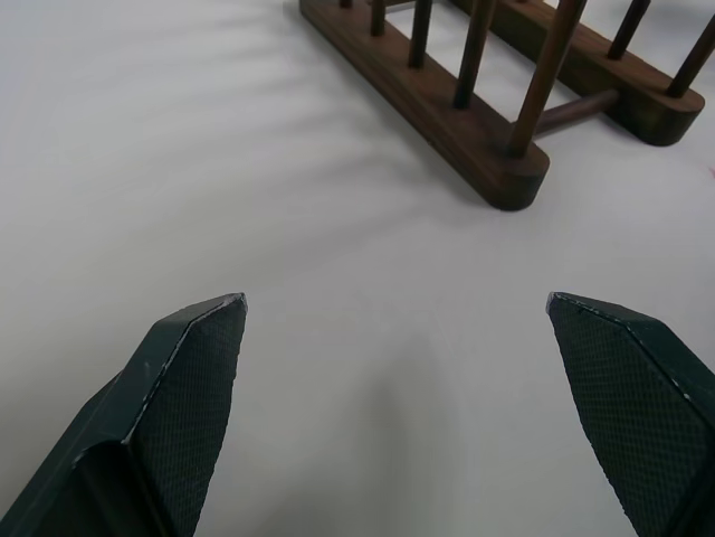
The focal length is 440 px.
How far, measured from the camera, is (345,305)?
0.152m

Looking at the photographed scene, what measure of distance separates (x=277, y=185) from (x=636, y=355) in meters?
0.152

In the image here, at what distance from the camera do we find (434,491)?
116 mm

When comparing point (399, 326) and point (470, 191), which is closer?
point (399, 326)

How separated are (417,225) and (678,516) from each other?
131 mm

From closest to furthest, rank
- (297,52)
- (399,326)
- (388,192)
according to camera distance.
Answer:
(399,326), (388,192), (297,52)

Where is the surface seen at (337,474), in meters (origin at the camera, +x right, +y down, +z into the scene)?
(-0.005, 0.055, 0.118)

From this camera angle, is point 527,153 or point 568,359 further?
point 527,153

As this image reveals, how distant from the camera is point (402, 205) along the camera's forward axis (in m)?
0.187

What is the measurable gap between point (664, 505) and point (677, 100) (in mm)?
217

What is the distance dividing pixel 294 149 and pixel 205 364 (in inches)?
5.77

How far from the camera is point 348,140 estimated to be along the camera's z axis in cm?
21.2

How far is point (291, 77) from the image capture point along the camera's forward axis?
0.243 m

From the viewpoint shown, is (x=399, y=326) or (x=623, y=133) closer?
(x=399, y=326)

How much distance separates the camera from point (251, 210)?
179 mm

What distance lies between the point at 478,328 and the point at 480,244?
0.041 metres

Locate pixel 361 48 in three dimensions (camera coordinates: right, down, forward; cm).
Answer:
(0.2, -12.0, 23.6)

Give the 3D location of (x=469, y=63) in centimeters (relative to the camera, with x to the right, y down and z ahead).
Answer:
(4.7, -8.7, 18.4)

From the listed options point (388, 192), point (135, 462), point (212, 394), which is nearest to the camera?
point (135, 462)

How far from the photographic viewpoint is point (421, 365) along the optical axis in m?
0.140

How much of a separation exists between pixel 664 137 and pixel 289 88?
0.192 metres

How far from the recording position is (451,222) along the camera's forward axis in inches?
7.16

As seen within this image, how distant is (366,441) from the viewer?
124 mm
